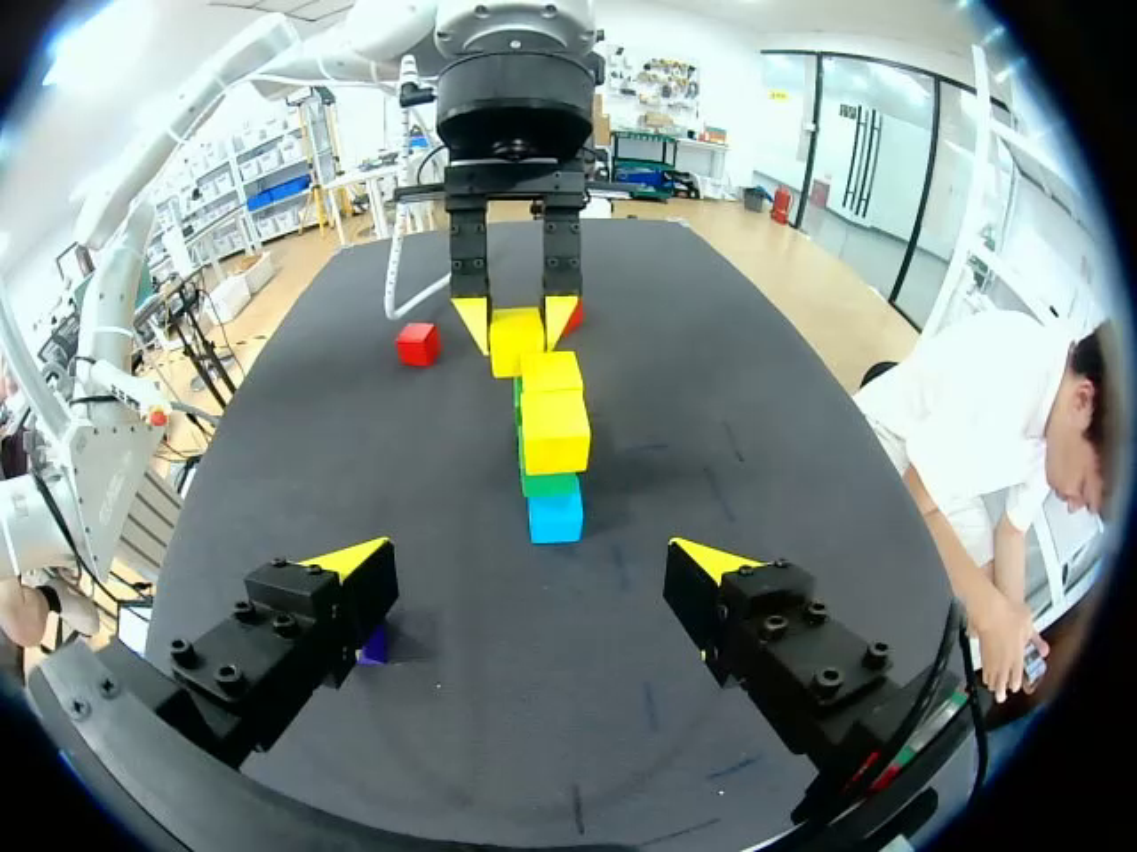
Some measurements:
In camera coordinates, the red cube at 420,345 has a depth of 32.4 cm.
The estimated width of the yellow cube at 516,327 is 3.2 cm.
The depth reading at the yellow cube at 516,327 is 21.2 cm.
